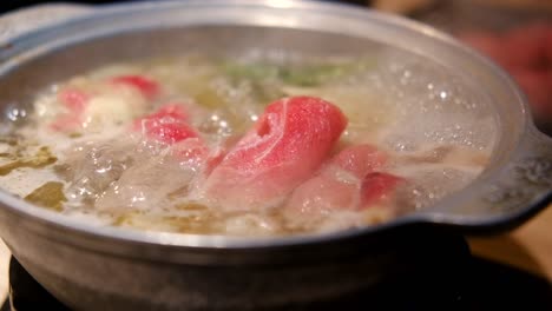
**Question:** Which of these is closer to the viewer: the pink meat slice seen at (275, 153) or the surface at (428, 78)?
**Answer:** When the pink meat slice seen at (275, 153) and the surface at (428, 78) are compared by distance to the camera, the closer is the pink meat slice seen at (275, 153).

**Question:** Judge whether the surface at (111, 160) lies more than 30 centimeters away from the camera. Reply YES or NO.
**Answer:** YES

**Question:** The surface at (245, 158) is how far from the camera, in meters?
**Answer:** In this image, the depth of the surface at (245, 158) is roughly 0.394 meters.

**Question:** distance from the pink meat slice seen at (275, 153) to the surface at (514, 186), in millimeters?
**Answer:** The distance of the pink meat slice seen at (275, 153) from the surface at (514, 186) is about 107 millimeters.

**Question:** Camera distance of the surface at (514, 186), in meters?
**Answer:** Looking through the camera, the surface at (514, 186) is about 0.338 meters away.

